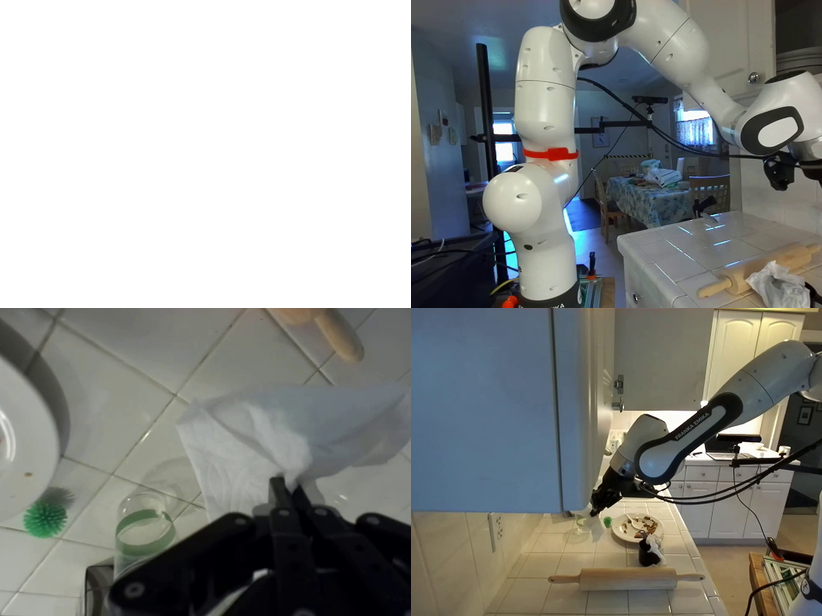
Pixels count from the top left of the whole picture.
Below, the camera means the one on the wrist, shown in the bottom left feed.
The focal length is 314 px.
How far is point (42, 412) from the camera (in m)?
0.25
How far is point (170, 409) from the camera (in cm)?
31.0
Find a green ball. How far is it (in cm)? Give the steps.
Position in the image: (45, 519)
Opposite edges: (40, 538), (48, 504)
Apparent span = √((48 − 40)² + (538 − 504)²) = 35 px
True span ≈ 3.5 cm
Distance = focal length × true span / apparent span = 314 × 3.5 / 35 = 31.4 cm
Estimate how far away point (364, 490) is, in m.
0.47
